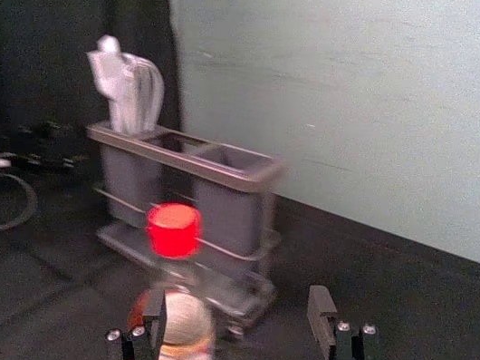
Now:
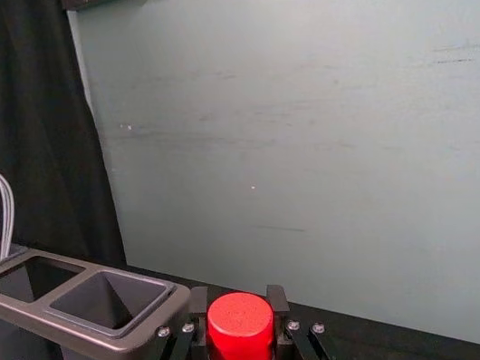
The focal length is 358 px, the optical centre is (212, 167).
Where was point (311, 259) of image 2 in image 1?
[350, 196]
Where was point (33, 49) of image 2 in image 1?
out of view
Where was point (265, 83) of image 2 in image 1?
[343, 31]
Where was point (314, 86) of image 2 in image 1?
[389, 40]
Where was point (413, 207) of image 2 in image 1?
[455, 163]
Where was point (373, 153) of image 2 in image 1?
[430, 110]
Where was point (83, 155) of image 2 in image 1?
[164, 75]
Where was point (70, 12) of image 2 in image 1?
out of view
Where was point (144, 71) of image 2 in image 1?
[231, 4]
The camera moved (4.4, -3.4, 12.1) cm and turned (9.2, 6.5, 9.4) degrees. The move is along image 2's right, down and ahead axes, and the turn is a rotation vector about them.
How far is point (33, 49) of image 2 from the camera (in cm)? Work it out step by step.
Match in image 1: out of view, so can't triangulate
Depth by eye: about 78.7 cm
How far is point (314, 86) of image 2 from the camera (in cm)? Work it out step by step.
Match in image 1: (389, 40)
Lens distortion: small
Without the rotation = (389, 40) rotated by (-9.2, -6.5, -9.4) degrees = (318, 84)
Disparity in x = 318 - 314 = 4 px, too small to triangulate
Depth by eye: about 64.3 cm
